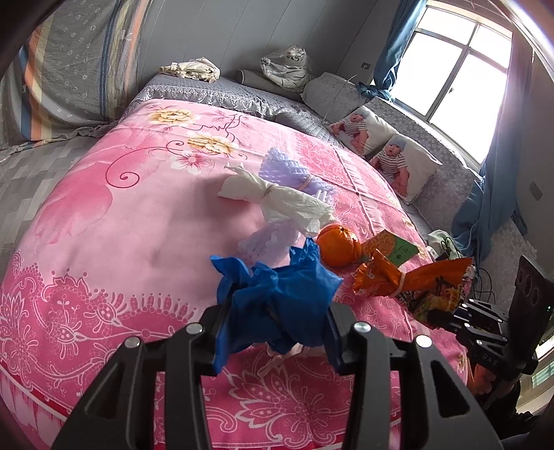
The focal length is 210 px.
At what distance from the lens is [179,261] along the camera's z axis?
181 mm

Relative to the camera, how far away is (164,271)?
6.63 inches

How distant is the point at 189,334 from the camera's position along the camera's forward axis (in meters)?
0.067

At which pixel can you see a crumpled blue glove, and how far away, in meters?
(277, 294), 0.092 meters

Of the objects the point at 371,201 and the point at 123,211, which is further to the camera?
the point at 371,201

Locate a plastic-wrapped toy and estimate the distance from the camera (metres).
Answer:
(284, 69), 1.676 metres

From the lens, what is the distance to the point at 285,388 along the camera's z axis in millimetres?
140

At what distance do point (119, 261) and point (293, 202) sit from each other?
17.8 centimetres

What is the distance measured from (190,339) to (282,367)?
0.120m

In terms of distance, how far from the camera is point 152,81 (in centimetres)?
93.8

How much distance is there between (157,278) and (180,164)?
0.180 metres

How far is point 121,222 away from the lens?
0.179 metres

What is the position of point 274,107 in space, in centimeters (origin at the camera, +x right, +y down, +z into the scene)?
(-2.4, -91.0, 132.0)

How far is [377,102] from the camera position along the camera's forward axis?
139.0cm

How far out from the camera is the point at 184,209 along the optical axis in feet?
0.736

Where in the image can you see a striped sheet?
(69, 69)

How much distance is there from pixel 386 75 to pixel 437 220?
4.624 ft

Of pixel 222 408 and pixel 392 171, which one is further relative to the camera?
pixel 392 171

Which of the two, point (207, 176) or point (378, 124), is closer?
point (207, 176)

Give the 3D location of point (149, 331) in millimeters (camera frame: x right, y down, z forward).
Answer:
(-98, 73, 129)

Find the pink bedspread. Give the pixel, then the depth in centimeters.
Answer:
[114,222], 17.5 centimeters
